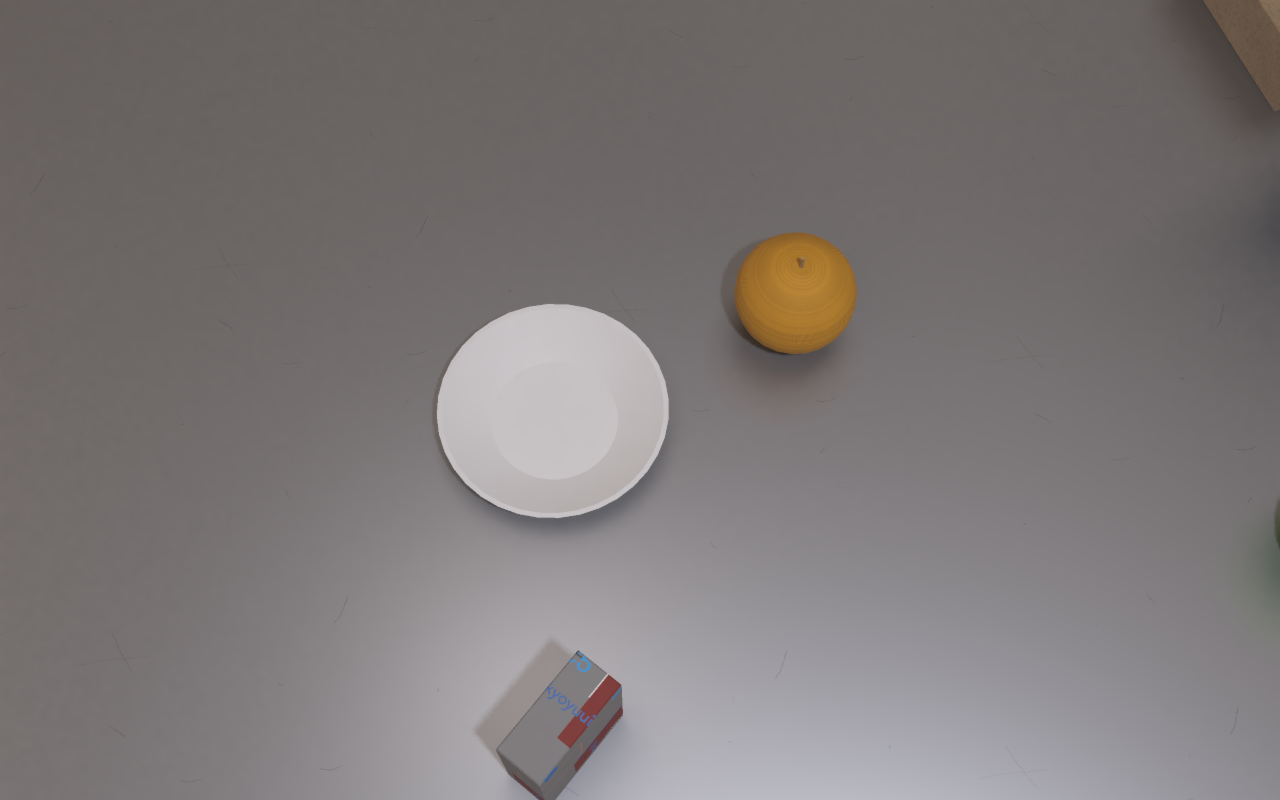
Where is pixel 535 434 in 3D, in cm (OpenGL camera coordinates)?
(-6.5, -2.1, -90.1)

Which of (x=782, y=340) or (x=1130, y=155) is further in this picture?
(x=1130, y=155)

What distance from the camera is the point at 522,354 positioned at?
3.009 ft

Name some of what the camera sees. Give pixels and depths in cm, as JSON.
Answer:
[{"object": "box", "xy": [562, 728], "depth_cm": 75.0}]

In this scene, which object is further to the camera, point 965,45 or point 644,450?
point 965,45

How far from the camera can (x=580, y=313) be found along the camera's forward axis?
0.913 metres

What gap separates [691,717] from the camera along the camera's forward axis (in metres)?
0.837

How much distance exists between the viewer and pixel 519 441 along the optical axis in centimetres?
89.9

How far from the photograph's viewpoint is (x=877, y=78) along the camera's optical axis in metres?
1.010

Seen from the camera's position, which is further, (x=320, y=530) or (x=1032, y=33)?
(x=1032, y=33)

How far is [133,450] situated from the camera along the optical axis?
35.46 inches

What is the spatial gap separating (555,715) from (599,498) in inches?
6.13

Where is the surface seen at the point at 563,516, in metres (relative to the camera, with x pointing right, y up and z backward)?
(-0.045, -0.069, -0.860)

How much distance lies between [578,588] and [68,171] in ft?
1.482

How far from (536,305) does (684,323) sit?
9.6 centimetres

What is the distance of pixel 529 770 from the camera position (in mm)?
742

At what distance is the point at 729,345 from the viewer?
92.9 cm

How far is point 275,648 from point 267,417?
0.147 m
